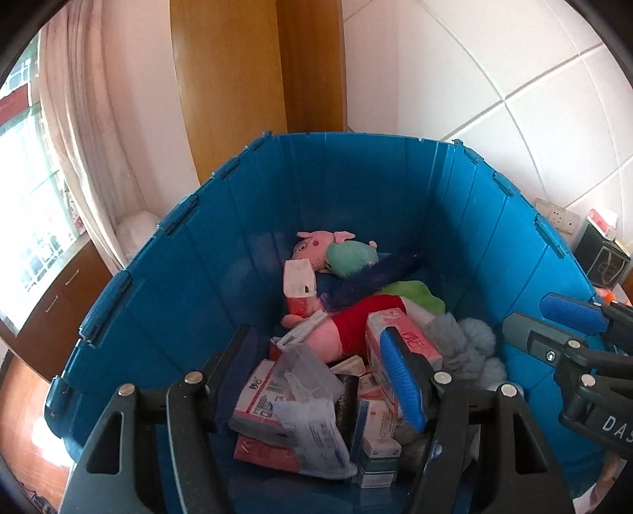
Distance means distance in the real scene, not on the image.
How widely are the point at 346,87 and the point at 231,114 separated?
29.2 cm

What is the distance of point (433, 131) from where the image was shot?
0.506m

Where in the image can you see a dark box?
(601, 256)

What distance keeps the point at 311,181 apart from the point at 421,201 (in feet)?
0.818

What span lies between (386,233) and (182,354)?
0.498 meters

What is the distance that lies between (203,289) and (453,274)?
0.399 metres

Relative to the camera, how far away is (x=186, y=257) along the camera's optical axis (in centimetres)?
21.1

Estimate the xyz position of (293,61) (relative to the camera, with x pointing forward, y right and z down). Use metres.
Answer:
(0.380, -0.048, -0.440)

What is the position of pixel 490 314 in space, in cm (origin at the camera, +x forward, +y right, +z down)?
(26.0, 23.4, 6.3)

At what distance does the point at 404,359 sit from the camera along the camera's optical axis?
0.288 feet

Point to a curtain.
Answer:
(99, 119)

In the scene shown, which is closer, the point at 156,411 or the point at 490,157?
the point at 156,411

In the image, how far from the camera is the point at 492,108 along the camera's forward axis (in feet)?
1.302

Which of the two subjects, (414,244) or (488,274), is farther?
(414,244)

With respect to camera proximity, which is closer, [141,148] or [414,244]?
[414,244]

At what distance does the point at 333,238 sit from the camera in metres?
0.536

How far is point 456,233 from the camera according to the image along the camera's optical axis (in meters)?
0.387

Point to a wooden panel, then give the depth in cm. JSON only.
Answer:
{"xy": [256, 67], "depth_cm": 37.6}

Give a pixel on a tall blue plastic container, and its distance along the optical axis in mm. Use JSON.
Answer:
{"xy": [170, 276], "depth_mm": 189}

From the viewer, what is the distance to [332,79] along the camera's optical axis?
1.321 feet

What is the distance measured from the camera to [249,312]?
13.44 inches
